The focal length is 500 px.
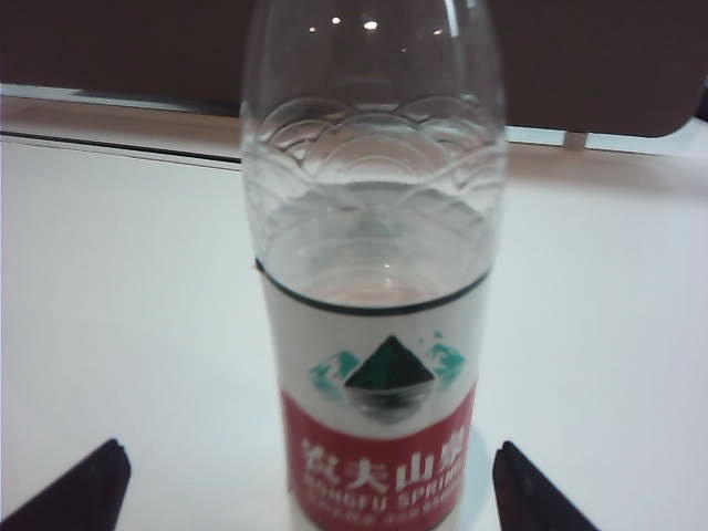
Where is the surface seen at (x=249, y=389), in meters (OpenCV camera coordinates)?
(-0.059, 0.067, 0.266)

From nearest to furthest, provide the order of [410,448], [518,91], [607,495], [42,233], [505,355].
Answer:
1. [410,448]
2. [607,495]
3. [505,355]
4. [42,233]
5. [518,91]

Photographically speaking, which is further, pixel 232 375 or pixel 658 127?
pixel 658 127

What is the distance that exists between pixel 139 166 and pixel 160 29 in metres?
0.214

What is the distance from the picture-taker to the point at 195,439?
0.240m

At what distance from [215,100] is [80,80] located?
8.29 inches

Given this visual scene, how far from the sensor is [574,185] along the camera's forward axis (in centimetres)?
49.6

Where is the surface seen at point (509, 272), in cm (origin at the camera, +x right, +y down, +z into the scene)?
(10.8, 0.6, 36.4)

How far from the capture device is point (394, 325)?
0.374 feet

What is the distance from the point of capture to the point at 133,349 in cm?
29.3

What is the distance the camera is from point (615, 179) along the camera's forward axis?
0.508 meters

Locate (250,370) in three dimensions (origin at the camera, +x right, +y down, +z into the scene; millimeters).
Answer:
(-61, 59, 279)

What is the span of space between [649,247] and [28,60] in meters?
0.811

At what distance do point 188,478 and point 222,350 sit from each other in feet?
0.272

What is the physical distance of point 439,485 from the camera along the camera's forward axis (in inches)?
5.98

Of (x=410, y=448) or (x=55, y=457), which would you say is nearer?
(x=410, y=448)

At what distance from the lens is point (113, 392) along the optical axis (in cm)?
26.5

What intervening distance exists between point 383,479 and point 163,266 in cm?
27.9

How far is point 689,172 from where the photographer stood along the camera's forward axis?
1.725ft

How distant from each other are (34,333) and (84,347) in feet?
0.124

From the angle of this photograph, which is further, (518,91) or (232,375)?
(518,91)

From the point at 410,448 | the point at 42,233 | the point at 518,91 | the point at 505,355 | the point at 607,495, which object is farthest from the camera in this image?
the point at 518,91

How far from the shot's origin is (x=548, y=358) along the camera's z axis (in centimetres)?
28.9
